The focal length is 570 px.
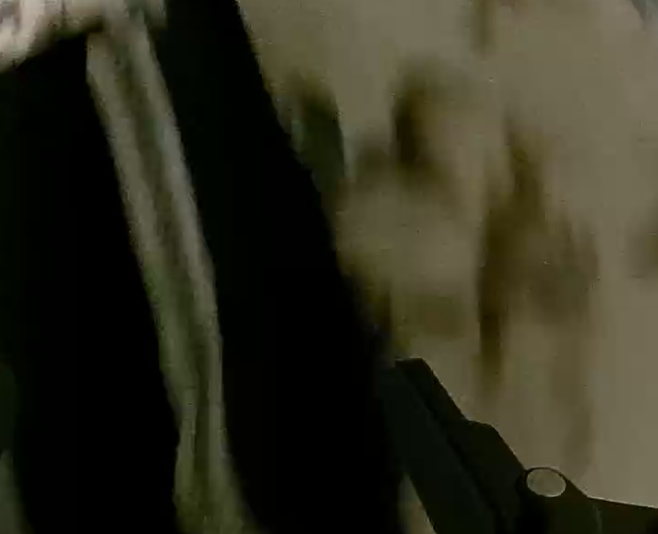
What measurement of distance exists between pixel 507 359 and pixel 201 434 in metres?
0.115

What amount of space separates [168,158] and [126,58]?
0.047 m

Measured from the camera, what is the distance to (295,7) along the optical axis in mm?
194

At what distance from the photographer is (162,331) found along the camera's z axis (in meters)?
0.204

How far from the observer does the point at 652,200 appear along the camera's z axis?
0.599 feet

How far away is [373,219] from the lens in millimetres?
198

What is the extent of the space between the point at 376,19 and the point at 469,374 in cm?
13.1

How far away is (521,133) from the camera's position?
18.9 centimetres

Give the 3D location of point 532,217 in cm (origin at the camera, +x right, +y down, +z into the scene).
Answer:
(7.3, -1.6, 19.0)

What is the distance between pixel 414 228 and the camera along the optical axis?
0.196 meters

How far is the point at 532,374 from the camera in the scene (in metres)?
0.191

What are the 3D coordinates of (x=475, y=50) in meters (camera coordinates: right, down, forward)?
(0.056, -0.076, 0.189)

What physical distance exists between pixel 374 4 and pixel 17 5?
16.5 cm

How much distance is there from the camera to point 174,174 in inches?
8.02

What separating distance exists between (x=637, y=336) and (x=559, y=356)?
32 mm

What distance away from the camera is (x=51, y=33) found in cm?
20.9

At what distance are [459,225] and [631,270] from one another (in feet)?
0.225

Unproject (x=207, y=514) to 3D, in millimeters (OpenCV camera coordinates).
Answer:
(-44, 99, 205)
